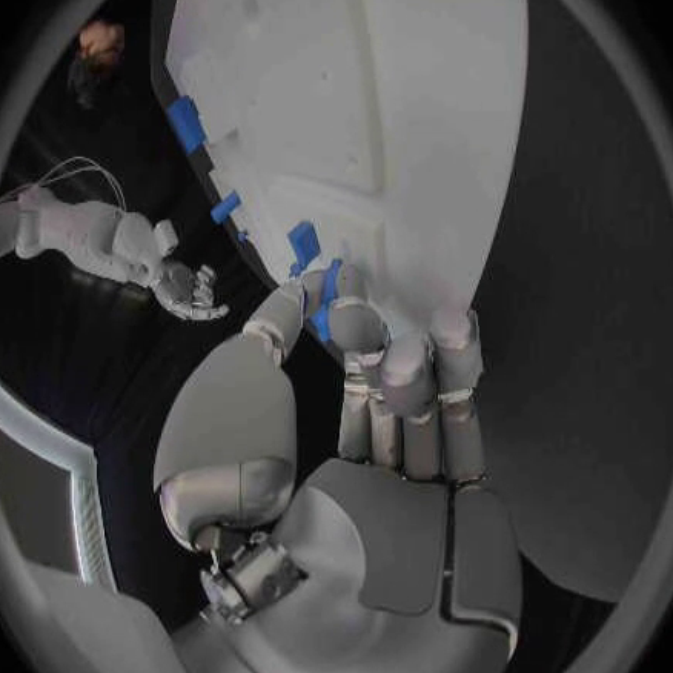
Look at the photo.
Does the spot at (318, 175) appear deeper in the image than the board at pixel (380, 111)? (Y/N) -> Y
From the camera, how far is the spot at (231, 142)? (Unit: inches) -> Looks like 6.5 inches.
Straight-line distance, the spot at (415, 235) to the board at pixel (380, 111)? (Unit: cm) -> It's about 4.8 centimetres.
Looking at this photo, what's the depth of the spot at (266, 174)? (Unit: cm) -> I'd say 15.7 centimetres.
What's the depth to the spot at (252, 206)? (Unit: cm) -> Maybe 21.3 centimetres.
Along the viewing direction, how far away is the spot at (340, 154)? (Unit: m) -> It's roughly 0.082 metres from the lens.
